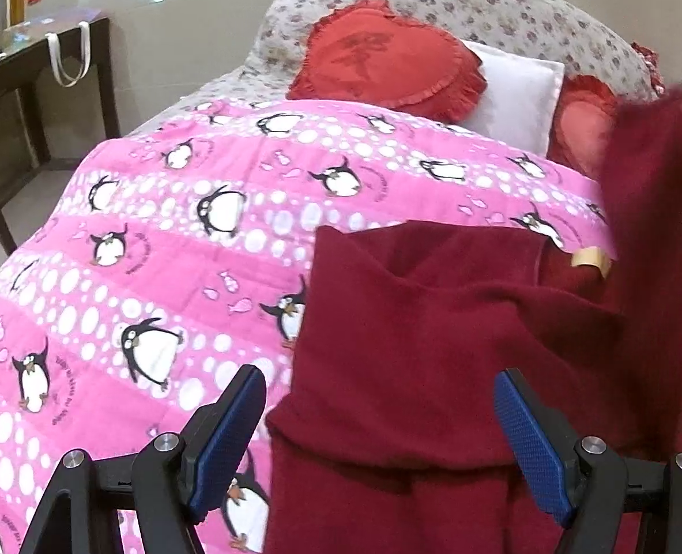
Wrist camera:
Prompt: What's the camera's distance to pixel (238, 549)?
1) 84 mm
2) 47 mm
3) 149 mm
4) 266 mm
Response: 3

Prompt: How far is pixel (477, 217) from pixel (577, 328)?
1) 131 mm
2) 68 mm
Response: 1

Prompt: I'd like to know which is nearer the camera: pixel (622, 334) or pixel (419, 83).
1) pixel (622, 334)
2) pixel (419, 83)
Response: 1

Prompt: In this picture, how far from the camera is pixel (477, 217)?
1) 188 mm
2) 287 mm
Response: 2

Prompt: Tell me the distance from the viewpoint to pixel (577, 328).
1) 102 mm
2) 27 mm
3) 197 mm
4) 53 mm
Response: 3

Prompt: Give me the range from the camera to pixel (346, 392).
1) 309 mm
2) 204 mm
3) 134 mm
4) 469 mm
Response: 2

